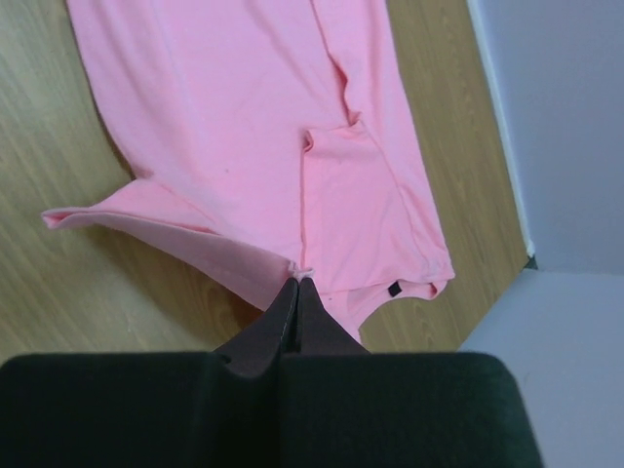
- z offset the point at <530, 69> from the point at <103, 282>: 300 mm
- farther from lens, the point at <330, 126> or the point at <97, 170>: The point at <330, 126>
- farther of the point at <205, 333> and the point at <238, 358>: The point at <205, 333>
- the point at <551, 218> depth from viewpoint: 652 mm
